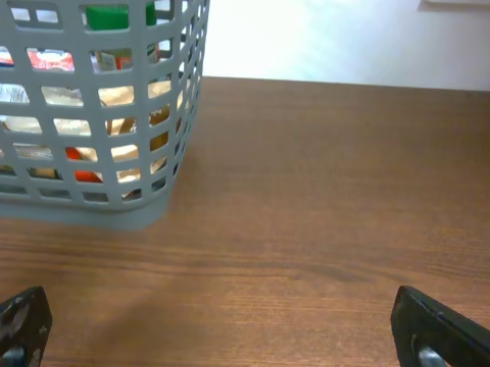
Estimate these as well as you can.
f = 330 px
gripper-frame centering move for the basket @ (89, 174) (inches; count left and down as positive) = 4.3, 1.3
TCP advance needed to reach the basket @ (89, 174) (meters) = 0.170
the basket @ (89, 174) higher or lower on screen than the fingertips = higher
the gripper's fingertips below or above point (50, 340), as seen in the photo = above
